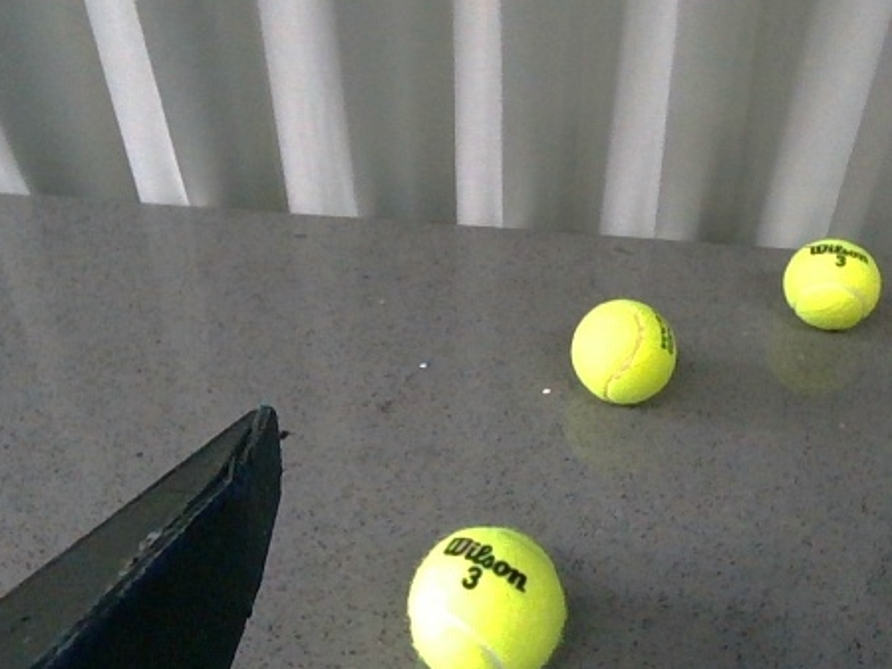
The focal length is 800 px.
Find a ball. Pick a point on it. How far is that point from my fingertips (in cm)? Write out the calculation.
Where the fingertips would meet: at (595, 442), depth ≈ 10.2 cm
Ball: at (483, 600), depth ≈ 32.4 cm
Forward = object depth - fingertip depth = 32.4 - 10.2 = 22.2 cm
Right of the fingertips ≈ -2.6 cm
Down from the fingertips ≈ 11.2 cm
Straight-line distance = √(forward² + right² + down²) = √(22.2² + (-2.6)² + 11.2²) = 25.0 cm
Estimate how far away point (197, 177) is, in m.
0.716
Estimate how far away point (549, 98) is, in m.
0.657
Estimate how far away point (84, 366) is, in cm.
52.5
